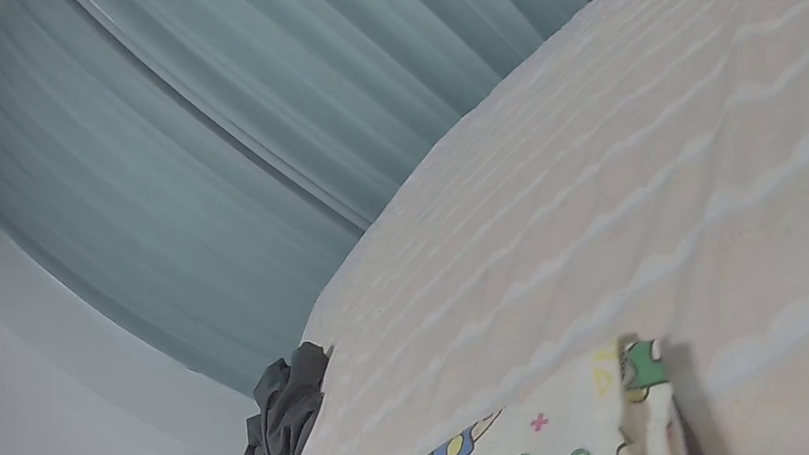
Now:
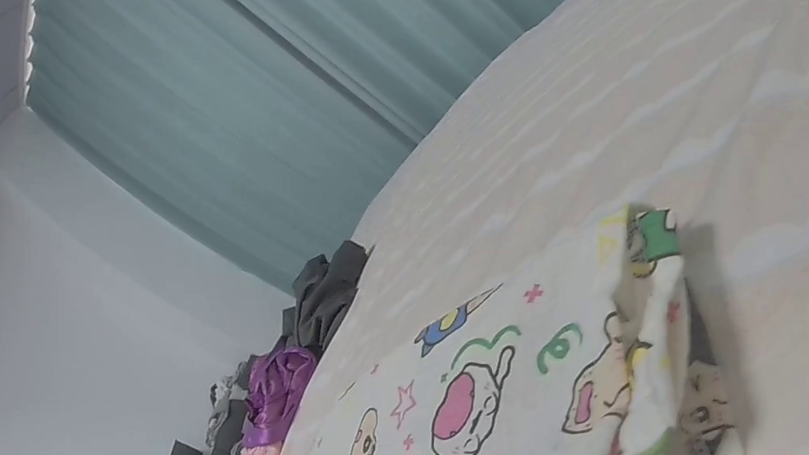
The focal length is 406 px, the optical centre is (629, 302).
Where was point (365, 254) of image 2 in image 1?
[324, 355]
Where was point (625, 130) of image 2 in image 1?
[587, 240]
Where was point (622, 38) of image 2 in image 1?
[567, 136]
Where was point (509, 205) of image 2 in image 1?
[481, 313]
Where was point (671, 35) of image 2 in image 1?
[615, 137]
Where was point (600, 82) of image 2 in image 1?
[553, 185]
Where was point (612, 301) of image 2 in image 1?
[619, 432]
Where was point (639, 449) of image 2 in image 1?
out of view
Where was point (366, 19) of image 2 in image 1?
[305, 110]
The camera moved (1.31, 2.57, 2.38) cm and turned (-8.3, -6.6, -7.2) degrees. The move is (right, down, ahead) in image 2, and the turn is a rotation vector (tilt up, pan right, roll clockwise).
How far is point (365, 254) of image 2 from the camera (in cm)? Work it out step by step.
In image 1: (324, 355)
Lens distortion: too large to triangulate
Estimated depth ≈ 71.1 cm
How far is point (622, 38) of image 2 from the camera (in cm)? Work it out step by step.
In image 1: (567, 136)
Lens distortion: too large to triangulate
Estimated depth ≈ 37.0 cm
